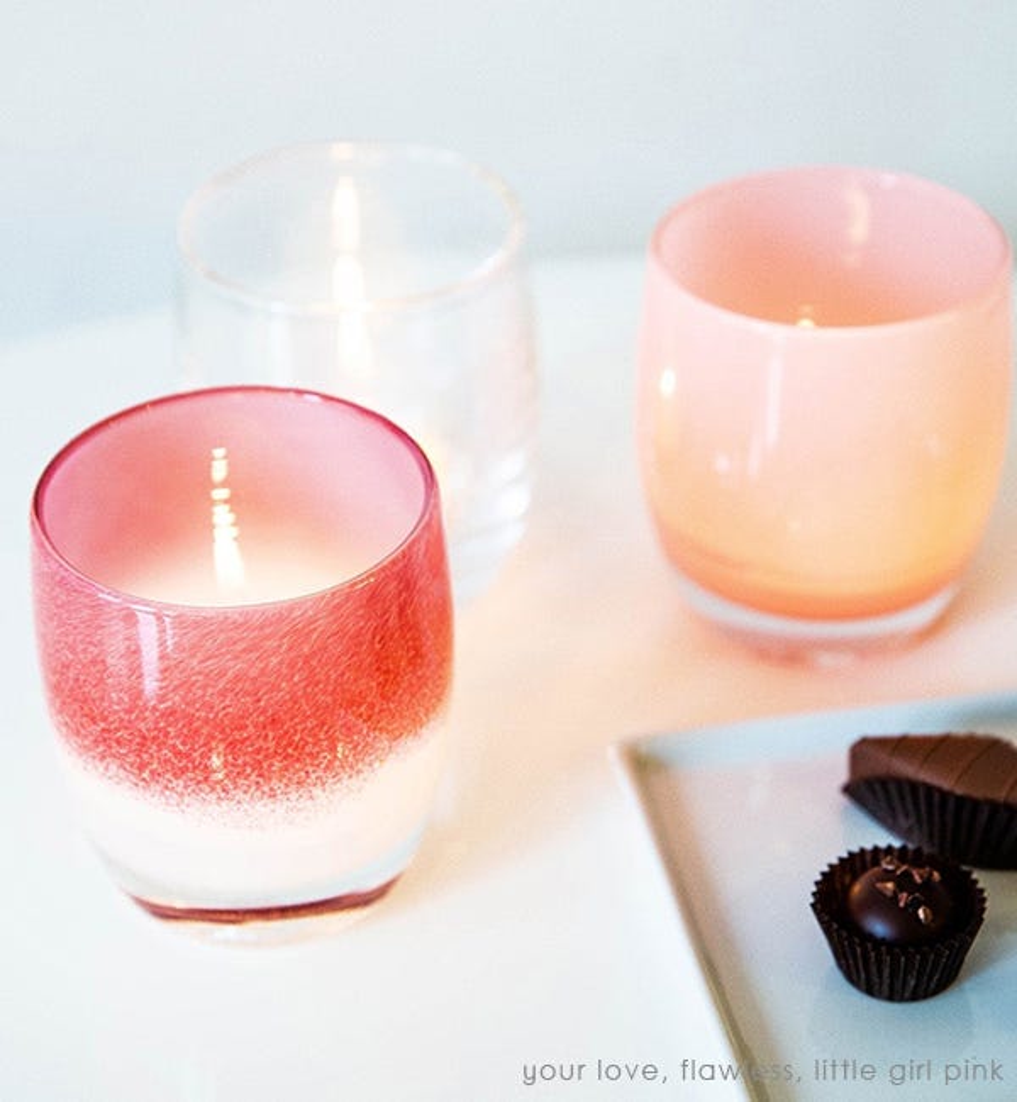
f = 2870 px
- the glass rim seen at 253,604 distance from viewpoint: 504 mm
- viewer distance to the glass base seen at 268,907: 521 mm
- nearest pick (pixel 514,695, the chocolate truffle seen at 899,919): the chocolate truffle seen at 899,919
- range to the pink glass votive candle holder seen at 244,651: 484 mm
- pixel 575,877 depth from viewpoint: 550 mm
